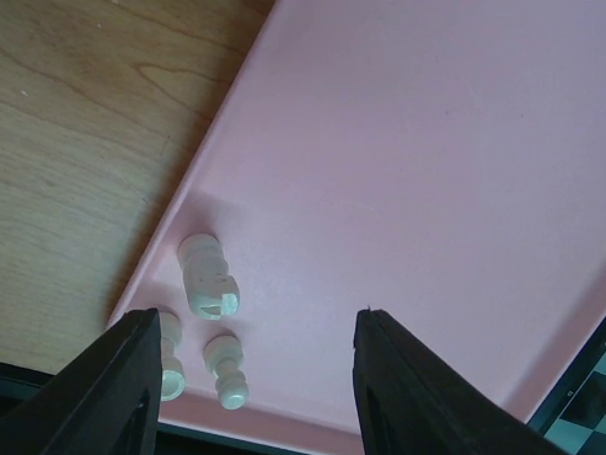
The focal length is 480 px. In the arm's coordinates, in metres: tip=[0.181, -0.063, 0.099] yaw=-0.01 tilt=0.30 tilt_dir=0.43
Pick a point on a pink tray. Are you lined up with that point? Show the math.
Pink tray: at (428, 145)
Spot straight below the gripper: (195, 192)
Gap right in the image ≈ 0.094 m
Gap up in the image ≈ 0.011 m
Image right, in the arm's axes = (cos(yaw), sin(yaw)) = (cos(-0.01), sin(-0.01)) = (1.000, -0.010)
Image up, in the arm's axes = (-sin(yaw), cos(yaw)) = (0.010, 1.000)
Move = gap right × image right + gap up × image up = 0.094 × (1.000, -0.010) + 0.011 × (0.010, 1.000) = (0.094, 0.010) m
New position = tip + move = (0.181, -0.063) + (0.094, 0.010) = (0.275, -0.053) m
Length of the move = √(0.094² + 0.010²) = 0.095 m
Lined up (within 0.02 m)? 0.095 ≥ 0.02, so no
